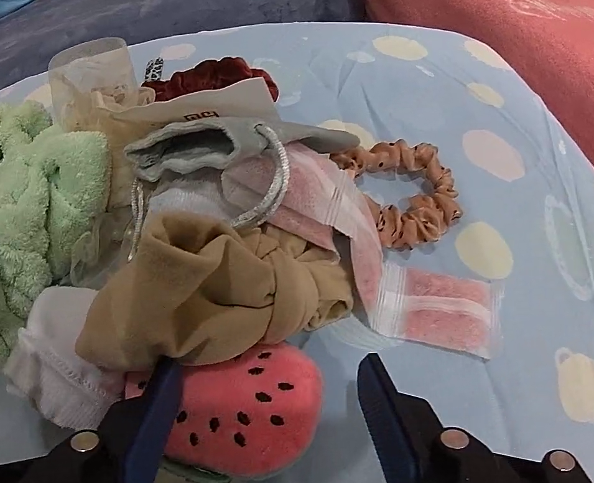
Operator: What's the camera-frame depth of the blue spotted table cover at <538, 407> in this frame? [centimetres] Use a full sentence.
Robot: The depth at the blue spotted table cover at <538, 407> is 14.0cm.
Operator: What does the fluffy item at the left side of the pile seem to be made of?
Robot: It seems to be made of soft, plush towel-like fabric.
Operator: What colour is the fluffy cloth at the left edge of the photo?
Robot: Light green
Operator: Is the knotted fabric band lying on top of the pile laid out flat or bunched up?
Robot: It is bunched up.
